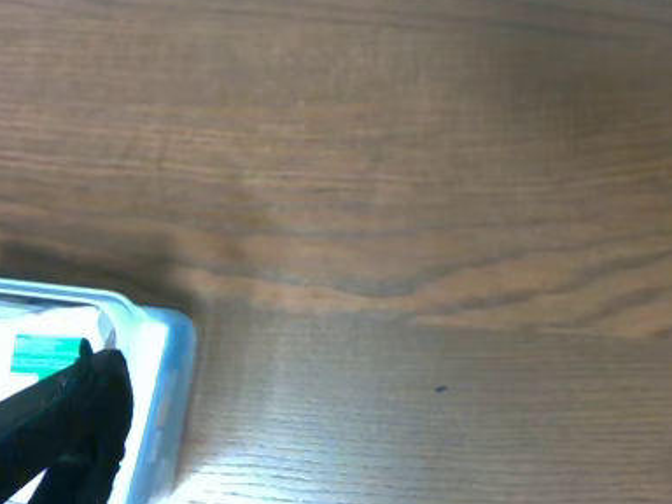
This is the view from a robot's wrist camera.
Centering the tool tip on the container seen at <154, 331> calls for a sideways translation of 14.3 centimeters left.
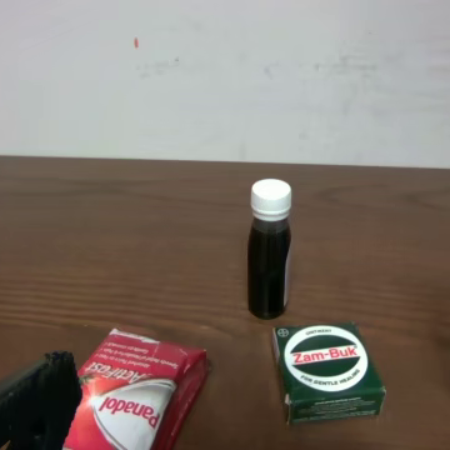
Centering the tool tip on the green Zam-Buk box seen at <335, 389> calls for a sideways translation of 4.8 centimeters right.
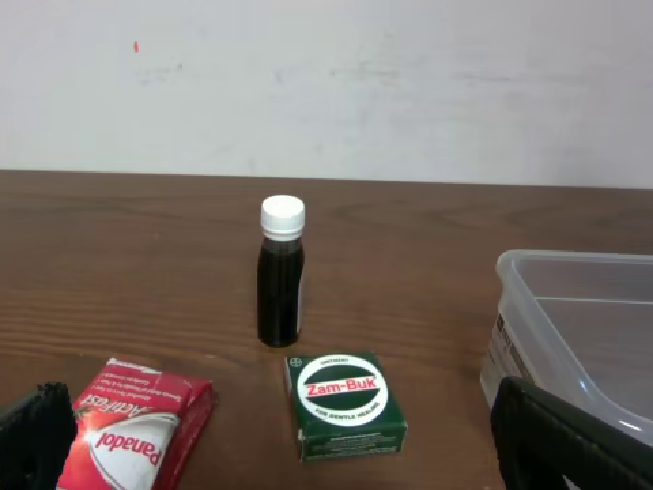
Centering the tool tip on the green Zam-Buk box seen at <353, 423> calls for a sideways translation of 4.8 centimeters right.
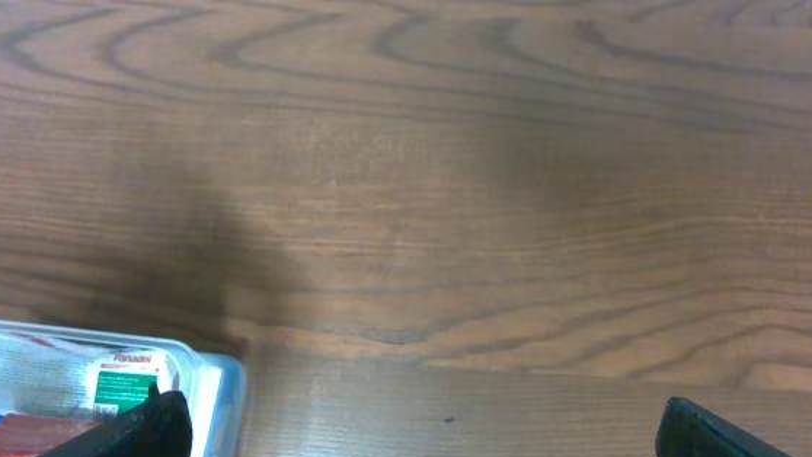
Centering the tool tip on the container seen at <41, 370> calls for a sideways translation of 23.4 centimeters left.
